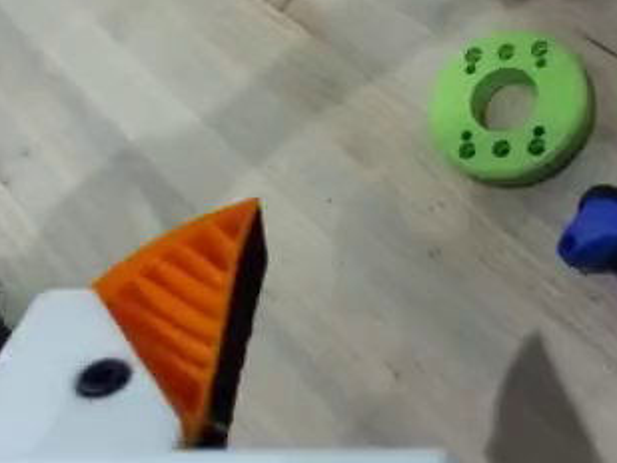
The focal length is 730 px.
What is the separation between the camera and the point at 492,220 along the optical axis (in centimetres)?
38.7

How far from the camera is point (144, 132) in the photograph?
1.763 feet

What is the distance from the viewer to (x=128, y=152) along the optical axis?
54.1cm

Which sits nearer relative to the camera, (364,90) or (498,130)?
(498,130)

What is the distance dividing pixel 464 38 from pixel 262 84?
14.2cm

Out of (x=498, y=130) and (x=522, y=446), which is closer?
(x=522, y=446)

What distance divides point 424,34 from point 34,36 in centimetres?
34.6

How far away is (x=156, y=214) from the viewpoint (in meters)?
0.511

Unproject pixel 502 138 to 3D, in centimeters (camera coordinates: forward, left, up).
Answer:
(37.3, -10.2, 4.9)

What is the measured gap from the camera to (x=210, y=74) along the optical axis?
52.0cm

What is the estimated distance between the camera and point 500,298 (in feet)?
1.228

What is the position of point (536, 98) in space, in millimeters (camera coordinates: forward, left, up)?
(386, -125, 73)

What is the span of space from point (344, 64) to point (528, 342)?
21.2 centimetres

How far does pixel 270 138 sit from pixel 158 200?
0.298 feet

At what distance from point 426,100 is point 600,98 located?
103 mm

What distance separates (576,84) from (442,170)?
0.090m

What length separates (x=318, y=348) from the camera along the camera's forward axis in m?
0.423

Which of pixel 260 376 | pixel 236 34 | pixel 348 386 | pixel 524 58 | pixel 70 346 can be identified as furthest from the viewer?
pixel 236 34

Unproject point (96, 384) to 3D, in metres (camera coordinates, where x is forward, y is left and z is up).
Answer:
(0.130, 0.034, -0.025)

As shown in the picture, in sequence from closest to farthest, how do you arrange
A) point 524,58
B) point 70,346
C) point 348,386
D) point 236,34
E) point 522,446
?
point 70,346
point 522,446
point 524,58
point 348,386
point 236,34

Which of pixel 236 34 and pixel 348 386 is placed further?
pixel 236 34

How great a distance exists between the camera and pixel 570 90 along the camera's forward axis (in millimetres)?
361

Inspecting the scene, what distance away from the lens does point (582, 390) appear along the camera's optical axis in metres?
0.342
